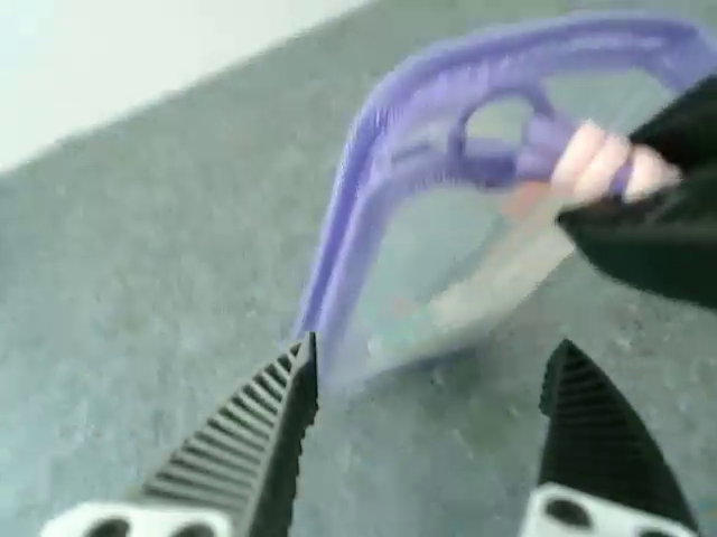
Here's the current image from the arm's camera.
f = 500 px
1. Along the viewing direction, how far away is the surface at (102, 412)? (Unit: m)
0.338
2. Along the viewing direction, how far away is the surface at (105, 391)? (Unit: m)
0.345
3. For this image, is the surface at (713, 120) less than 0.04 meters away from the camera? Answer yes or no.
No
